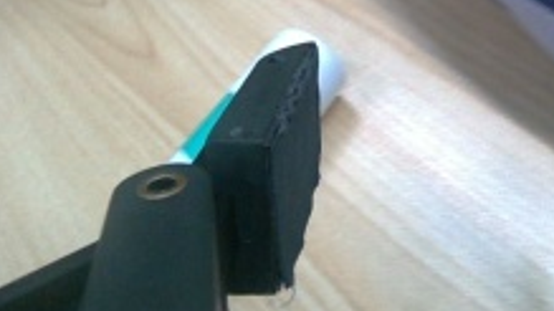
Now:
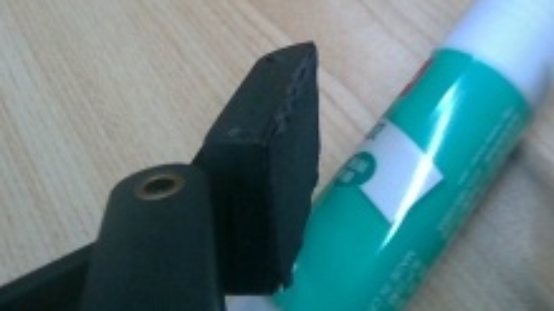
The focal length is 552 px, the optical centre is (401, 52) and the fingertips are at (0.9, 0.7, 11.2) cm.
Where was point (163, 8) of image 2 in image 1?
[46, 84]
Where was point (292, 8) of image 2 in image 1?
[146, 75]
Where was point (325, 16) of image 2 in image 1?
[171, 77]
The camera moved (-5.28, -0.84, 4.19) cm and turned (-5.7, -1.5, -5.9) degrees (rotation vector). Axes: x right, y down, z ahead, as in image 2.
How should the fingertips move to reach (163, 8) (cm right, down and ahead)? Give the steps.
In image 1: (46, 84)
Lens distortion: small
Corrected for the turn = (46, 84) rotated by (5.7, 1.5, 5.9) degrees = (67, -6)
Parallax in x = 67 − 163 = -96 px
Pixels from centre = 67 − 401 = -334 px
Depth = (focal length × move right − pixels from centre × move ahead) / parallax = (552 × (-5.28) − (-334) × 4.19) / (-96) = (-2914.56 − (-1399.46)) / (-96) = -1515.1 / (-96) = 15.8 cm
Right of the camera = (x − centre x) × depth / focal length = (163 − 401) × 15.8 / 552 = -6.8 cm
Down from the camera = (y − centre y) × depth / focal length = (8 − 52) × 15.8 / 552 = -1.3 cm
Offset = (right, down, depth) − fingertips = (-6.8, -1.3, 15.8) − (0.9, 0.7, 11.2) = (-7.7, -2.0, 4.6) cm
If I closed now, would that point be between the fingertips? no
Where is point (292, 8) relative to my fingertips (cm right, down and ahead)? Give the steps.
In image 1: (146, 75)
Lens distortion: small
Corrected for the turn = (146, 75) rotated by (5.7, 1.5, 5.9) degrees = (164, -5)
Parallax in x = 164 − 292 = -128 px
Pixels from centre = 164 − 401 = -237 px
Depth = (focal length × move right − pixels from centre × move ahead) / parallax = (552 × (-5.28) − (-237) × 4.19) / (-128) = (-2914.56 − (-993.03)) / (-128) = -1921.53 / (-128) = 15.0 cm
Right of the camera = (x − centre x) × depth / focal length = (292 − 401) × 15.0 / 552 = -3.0 cm
Down from the camera = (y − centre y) × depth / focal length = (8 − 52) × 15.0 / 552 = -1.2 cm
Offset = (right, down, depth) − fingertips = (-3.0, -1.2, 15.0) − (0.9, 0.7, 11.2) = (-3.9, -1.9, 3.8) cm
If I closed now, would that point be between the fingertips? no
